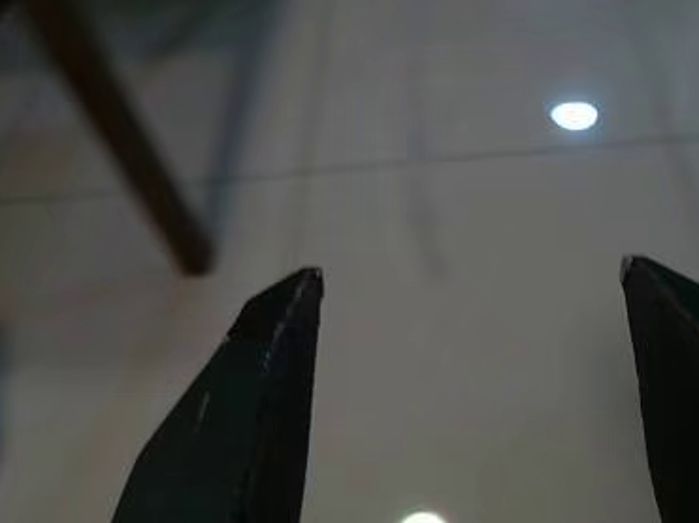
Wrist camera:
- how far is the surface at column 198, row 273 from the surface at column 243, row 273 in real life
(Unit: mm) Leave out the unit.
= 66
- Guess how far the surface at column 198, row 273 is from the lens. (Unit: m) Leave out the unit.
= 1.075
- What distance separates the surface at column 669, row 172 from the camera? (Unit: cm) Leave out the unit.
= 99.5
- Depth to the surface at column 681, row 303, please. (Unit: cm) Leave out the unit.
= 9.1
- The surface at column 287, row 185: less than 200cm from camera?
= Yep
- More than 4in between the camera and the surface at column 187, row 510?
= Nope
